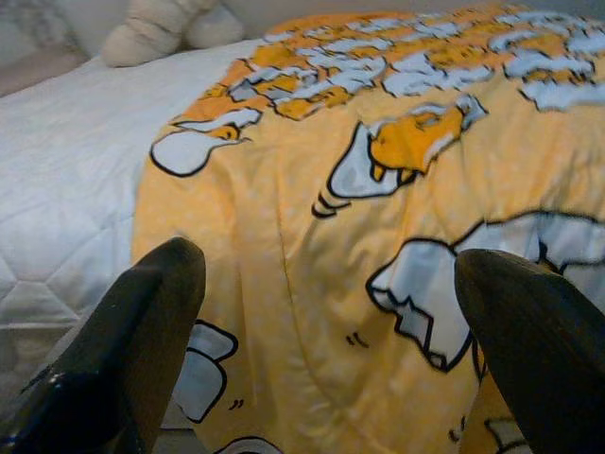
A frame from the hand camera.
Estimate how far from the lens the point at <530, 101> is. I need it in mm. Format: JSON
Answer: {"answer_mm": 473}
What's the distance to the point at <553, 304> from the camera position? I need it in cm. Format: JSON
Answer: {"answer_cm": 6.8}
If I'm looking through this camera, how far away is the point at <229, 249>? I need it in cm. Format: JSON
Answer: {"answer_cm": 37.2}
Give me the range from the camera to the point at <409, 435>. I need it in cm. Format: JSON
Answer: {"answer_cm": 34.3}
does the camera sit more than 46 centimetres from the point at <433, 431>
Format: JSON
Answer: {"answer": false}
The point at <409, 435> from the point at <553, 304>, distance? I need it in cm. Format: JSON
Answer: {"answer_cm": 33.0}
